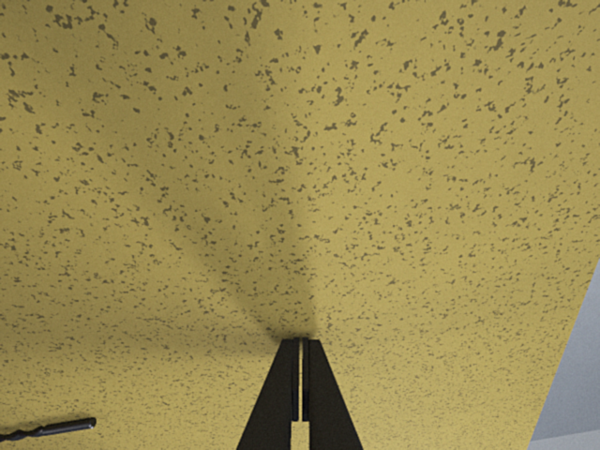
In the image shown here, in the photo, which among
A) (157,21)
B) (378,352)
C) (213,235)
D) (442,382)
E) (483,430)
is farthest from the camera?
(483,430)

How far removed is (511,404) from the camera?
0.180 m

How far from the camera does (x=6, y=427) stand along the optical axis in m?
0.154

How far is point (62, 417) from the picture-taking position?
15.0cm

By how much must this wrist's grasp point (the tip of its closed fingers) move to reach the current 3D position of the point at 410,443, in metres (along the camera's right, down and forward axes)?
(0.071, 0.098, 0.100)

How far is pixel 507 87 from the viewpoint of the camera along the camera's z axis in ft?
0.201

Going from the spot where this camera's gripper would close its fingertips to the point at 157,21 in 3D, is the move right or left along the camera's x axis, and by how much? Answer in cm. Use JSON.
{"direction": "left", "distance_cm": 2.2}

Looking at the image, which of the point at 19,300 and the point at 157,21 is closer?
the point at 157,21

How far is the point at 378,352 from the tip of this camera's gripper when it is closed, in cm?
3.1

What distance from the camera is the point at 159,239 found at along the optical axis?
0.265ft

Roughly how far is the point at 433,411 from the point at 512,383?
4.2 centimetres

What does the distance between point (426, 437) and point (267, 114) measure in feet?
0.756

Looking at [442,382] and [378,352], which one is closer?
[378,352]

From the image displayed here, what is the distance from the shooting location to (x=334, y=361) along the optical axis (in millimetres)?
131

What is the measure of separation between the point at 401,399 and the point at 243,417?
78 millimetres

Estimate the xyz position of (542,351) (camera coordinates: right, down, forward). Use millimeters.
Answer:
(99, 52, 138)

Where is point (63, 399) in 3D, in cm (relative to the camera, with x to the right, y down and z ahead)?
(-9.7, 7.2, 13.8)

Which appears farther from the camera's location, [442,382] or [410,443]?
[410,443]

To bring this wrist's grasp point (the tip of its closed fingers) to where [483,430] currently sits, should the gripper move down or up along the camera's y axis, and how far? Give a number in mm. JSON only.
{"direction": "down", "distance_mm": 84}

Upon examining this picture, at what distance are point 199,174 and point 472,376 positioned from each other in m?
0.149

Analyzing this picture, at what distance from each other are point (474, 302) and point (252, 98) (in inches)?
3.73

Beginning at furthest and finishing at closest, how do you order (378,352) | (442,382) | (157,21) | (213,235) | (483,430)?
(483,430)
(442,382)
(378,352)
(213,235)
(157,21)

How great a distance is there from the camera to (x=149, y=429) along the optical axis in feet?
0.552

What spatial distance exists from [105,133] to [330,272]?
62 millimetres

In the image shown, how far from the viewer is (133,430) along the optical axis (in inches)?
6.59

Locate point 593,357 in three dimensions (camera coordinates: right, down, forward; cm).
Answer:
(188.9, 85.3, 215.8)

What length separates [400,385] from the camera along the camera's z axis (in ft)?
0.499
